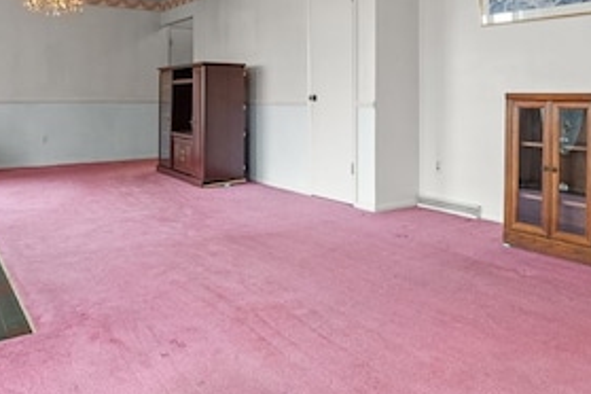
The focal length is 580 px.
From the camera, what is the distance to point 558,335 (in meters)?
2.56

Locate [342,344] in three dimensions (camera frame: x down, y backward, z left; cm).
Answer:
(58, -251, -19)

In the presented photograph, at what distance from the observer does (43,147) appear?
28.5 ft

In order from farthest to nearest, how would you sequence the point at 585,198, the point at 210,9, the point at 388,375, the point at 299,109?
the point at 210,9
the point at 299,109
the point at 585,198
the point at 388,375

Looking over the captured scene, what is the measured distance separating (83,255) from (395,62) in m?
3.02

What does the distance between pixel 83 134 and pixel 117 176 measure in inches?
75.6

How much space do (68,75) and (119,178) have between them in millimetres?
2444

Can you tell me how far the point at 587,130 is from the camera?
11.4 ft

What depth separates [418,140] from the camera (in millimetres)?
5364

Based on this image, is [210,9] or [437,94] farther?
[210,9]

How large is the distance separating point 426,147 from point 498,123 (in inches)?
32.9

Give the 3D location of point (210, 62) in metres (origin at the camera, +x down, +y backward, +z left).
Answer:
(-1.72, -7.19, 1.06)

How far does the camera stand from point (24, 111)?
8.46m

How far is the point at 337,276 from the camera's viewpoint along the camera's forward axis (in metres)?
3.40

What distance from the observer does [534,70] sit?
4265 millimetres

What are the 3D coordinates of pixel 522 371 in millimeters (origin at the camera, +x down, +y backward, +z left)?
(627, -2248, -838)

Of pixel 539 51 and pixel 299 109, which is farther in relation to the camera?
pixel 299 109

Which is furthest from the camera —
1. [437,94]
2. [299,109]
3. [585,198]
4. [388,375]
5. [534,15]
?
[299,109]

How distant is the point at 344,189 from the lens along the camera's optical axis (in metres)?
5.64

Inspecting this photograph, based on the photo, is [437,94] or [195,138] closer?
[437,94]

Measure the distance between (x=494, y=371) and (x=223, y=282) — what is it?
1546mm

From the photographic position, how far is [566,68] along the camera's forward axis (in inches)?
159

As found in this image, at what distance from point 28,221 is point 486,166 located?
3758mm
